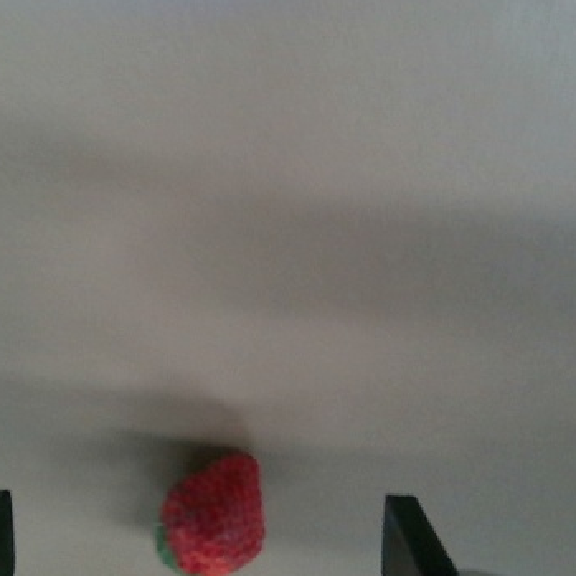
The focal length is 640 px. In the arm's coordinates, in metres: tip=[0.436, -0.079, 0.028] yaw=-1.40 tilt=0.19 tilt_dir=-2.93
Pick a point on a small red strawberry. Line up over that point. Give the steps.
Small red strawberry: at (212, 528)
Spot straight below the gripper: (210, 424)
Gap right in the image ≈ 0.001 m
Gap up in the image ≈ -0.023 m
Image right, in the arm's axes = (cos(yaw), sin(yaw)) = (cos(-1.40), sin(-1.40)) = (0.170, -0.985)
Image up, in the arm's axes = (-sin(yaw), cos(yaw)) = (0.985, 0.170)
Move = gap right · image right + gap up · image up = 0.001 · (0.170, -0.985) + (-0.023) · (0.985, 0.170) = (-0.022, -0.005) m
Target = tip + move = (0.436, -0.079) + (-0.022, -0.005) = (0.414, -0.084) m
Distance to move = √((-0.022)² + (-0.005)²) = 0.023 m
Lined up to begin with (within 0.02 m)? 0.023 ≥ 0.02, so no
